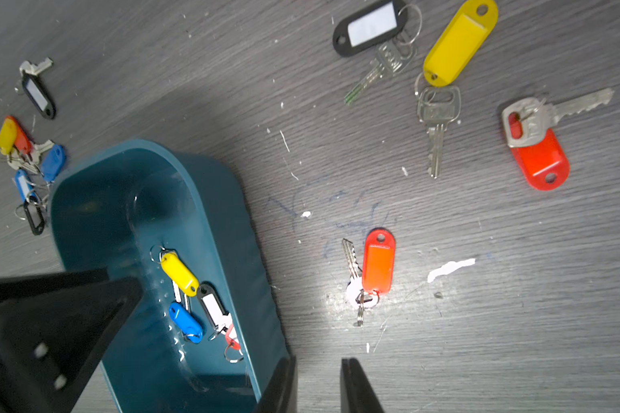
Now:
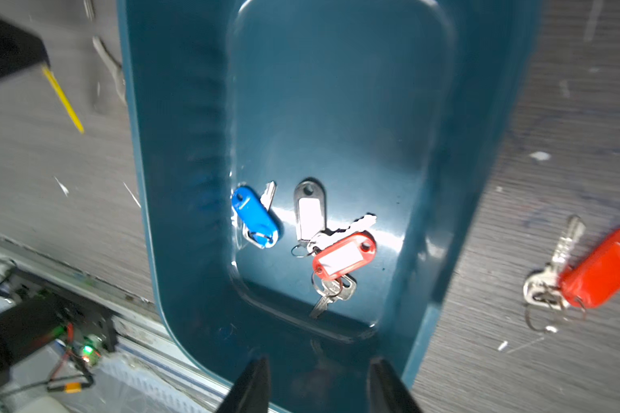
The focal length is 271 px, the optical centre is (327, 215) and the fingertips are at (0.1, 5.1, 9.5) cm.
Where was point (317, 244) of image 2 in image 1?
[224, 325]
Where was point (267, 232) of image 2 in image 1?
[194, 331]
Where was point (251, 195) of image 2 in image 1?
[179, 306]
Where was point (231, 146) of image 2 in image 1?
[153, 282]
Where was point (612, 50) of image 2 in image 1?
[301, 151]
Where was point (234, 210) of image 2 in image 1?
[172, 322]
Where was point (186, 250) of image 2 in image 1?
[138, 367]
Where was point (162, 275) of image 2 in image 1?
[122, 400]
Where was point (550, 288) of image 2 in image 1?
[362, 291]
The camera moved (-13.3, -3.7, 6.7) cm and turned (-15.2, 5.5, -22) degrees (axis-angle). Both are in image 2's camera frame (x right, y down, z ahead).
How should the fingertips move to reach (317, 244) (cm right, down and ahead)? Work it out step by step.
Same point in image 1: (224, 325)
Lens distortion: small
Without the rotation = (224, 325) rotated by (15.2, -5.5, 22) degrees = (179, 202)
Parallax in x = 179 - 317 = -138 px
Pixels from centre = 179 - 327 = -148 px
Depth = (focal length · move right - pixels from centre · move ahead) / parallax = (271 · (-13.3) - (-148) · 6.7) / (-138) = (-3604.3 - (-991.6)) / (-138) = -2612.7 / (-138) = 18.9 cm
Right of the camera = (x - centre x) · depth / focal length = (317 - 327) · 18.9 / 271 = -0.7 cm
Down from the camera = (y - centre y) · depth / focal length = (244 - 215) · 18.9 / 271 = 2.0 cm
From the fingertips = (right, down, depth) - fingertips = (-0.7, 2.0, 18.9) - (0.1, 5.1, 9.5) = (-0.8, -3.1, 9.4) cm
Would the fingertips close on that exact spot? no
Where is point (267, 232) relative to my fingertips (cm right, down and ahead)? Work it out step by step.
Same point in image 1: (194, 331)
Lens distortion: small
Without the rotation = (194, 331) rotated by (15.2, -5.5, 22) degrees = (147, 197)
Parallax in x = 147 - 267 = -120 px
Pixels from centre = 147 - 327 = -180 px
Depth = (focal length · move right - pixels from centre · move ahead) / parallax = (271 · (-13.3) - (-180) · 6.7) / (-120) = (-3604.3 - (-1206)) / (-120) = -2398.3 / (-120) = 20.0 cm
Right of the camera = (x - centre x) · depth / focal length = (267 - 327) · 20.0 / 271 = -4.4 cm
Down from the camera = (y - centre y) · depth / focal length = (232 - 215) · 20.0 / 271 = 1.3 cm
From the fingertips = (right, down, depth) - fingertips = (-4.4, 1.3, 20.0) - (0.1, 5.1, 9.5) = (-4.5, -3.8, 10.5) cm
Would the fingertips close on that exact spot? no
